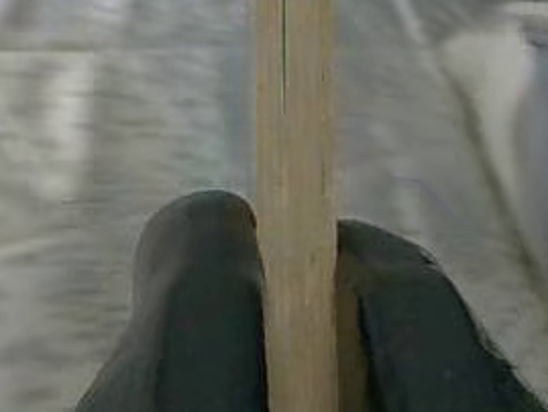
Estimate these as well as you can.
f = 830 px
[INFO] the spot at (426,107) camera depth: 24.8 in
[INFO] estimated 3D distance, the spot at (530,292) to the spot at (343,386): 18.8 in
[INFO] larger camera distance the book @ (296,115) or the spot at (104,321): The spot at (104,321)
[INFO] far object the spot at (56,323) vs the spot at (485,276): The spot at (485,276)
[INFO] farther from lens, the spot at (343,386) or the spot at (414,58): The spot at (414,58)
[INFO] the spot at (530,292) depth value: 20.8 in
